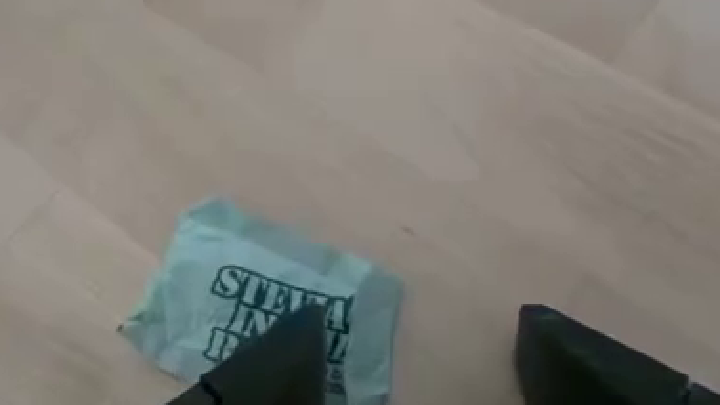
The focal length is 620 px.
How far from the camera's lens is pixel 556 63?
0.14 metres

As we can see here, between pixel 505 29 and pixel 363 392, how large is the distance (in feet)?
0.30

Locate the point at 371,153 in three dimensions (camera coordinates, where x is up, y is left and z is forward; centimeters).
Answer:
(1.0, -0.2, 13.4)

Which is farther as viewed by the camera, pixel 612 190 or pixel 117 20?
pixel 117 20

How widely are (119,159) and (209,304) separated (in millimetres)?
42

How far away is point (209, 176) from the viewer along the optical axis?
0.438 ft

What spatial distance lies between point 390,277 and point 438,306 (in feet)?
0.04

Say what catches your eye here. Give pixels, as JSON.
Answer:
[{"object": "crumpled packet", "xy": [266, 325]}]

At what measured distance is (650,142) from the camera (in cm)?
13.0

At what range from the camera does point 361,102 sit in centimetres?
14.0

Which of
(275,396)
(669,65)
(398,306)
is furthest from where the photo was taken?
(669,65)

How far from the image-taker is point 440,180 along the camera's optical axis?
0.13 metres

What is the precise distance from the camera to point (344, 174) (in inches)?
5.18

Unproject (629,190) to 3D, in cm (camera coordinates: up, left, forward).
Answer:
(0.2, -5.5, 12.5)

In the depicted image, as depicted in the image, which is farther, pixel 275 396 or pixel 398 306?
pixel 398 306

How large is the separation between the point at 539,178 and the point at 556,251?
16mm

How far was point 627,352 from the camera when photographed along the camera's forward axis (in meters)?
0.08

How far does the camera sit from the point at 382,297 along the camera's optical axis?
4.62 inches
